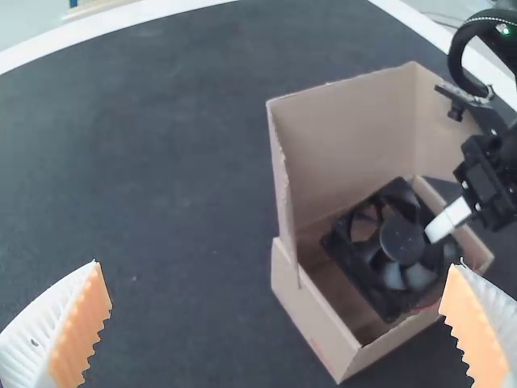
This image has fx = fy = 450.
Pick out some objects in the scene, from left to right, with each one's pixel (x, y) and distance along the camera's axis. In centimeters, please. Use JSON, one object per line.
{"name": "cardboard box", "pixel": [334, 145], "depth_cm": 37.2}
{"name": "black computer fan", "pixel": [381, 245], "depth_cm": 34.6}

